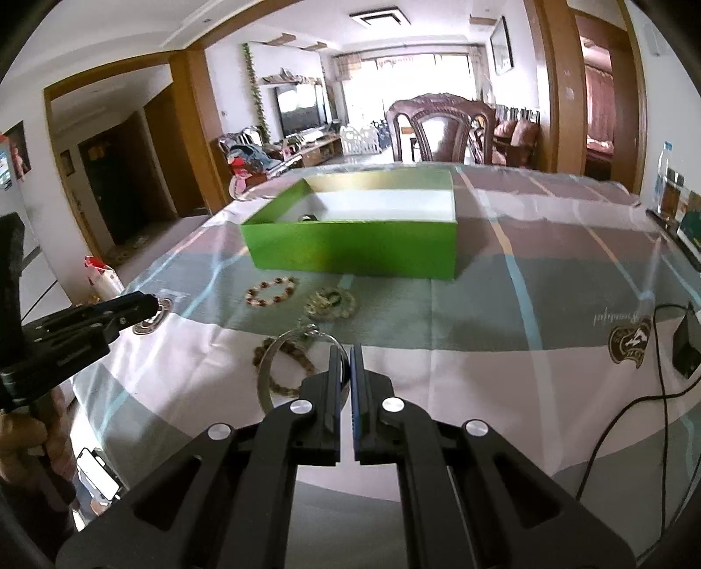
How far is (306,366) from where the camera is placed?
232 mm

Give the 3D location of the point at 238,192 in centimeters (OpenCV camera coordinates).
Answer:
(-131.9, -111.7, 295.8)

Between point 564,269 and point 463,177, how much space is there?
388mm

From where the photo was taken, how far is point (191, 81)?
2060mm

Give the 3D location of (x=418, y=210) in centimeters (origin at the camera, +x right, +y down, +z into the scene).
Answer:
(12.4, -12.8, 44.2)

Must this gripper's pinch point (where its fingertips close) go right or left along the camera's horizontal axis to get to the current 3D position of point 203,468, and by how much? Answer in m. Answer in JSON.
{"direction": "left", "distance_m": 0.037}

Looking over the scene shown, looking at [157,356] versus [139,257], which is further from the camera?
[139,257]

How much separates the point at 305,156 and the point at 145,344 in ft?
13.271

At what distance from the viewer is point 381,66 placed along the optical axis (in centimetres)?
430.4

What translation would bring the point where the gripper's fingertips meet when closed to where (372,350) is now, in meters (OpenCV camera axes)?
(0.022, 0.023, 0.109)

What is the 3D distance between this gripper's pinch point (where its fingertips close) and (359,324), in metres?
0.138

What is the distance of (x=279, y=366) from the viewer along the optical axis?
23.7 centimetres

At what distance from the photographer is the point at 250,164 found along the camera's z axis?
9.104 feet

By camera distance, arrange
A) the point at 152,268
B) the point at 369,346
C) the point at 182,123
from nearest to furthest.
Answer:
1. the point at 369,346
2. the point at 152,268
3. the point at 182,123

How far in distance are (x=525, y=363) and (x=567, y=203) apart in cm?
45.3

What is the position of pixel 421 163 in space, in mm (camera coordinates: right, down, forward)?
(222, -364, 728)

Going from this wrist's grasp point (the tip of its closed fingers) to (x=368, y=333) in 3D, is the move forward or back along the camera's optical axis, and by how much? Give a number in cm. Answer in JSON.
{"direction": "forward", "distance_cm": 12.5}

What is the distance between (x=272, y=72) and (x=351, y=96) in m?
2.236

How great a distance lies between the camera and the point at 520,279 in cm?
27.3

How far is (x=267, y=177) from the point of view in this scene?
2.874 meters

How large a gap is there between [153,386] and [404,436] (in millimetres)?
293

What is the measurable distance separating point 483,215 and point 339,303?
0.301m

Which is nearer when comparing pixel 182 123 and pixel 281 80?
pixel 182 123

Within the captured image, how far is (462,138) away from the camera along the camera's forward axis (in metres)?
0.877

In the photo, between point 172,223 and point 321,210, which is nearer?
point 321,210

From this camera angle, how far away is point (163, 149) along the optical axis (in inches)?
113.52

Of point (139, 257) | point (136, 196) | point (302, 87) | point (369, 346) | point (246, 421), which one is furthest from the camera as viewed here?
point (302, 87)
